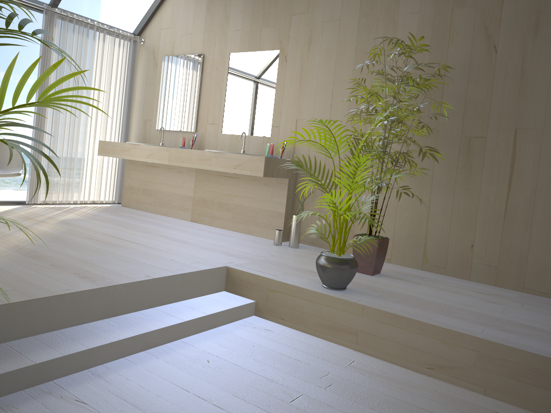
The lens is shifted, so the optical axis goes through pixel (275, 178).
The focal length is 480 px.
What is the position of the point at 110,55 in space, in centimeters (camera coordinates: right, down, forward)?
(-194, -144, 561)

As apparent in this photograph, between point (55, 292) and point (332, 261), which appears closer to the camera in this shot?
point (55, 292)

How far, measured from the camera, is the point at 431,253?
3.77 m

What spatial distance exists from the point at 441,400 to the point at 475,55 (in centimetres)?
256

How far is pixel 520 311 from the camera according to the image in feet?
9.40

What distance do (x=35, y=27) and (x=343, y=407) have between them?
1516 cm

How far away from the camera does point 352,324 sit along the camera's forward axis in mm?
2671

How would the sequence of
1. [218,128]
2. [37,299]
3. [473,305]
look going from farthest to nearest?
[218,128]
[473,305]
[37,299]

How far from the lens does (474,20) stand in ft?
12.0

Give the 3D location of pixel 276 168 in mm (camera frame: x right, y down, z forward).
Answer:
(7, -83, 4249)

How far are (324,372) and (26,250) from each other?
2.03 meters

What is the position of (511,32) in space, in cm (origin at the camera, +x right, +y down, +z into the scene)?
(173, -107, 349)

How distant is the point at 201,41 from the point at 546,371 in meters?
4.50

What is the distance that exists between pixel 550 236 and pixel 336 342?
175 cm

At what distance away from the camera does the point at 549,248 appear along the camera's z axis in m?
3.30

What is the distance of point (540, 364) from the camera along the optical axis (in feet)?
7.00

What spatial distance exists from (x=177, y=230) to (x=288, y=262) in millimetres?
1363

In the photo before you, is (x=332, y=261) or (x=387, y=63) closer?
(x=332, y=261)

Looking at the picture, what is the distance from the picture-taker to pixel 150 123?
19.0ft

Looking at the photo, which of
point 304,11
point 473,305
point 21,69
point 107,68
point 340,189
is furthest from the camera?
point 21,69

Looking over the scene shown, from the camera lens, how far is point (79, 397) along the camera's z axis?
1861mm

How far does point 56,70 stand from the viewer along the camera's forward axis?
5067mm

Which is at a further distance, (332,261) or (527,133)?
(527,133)
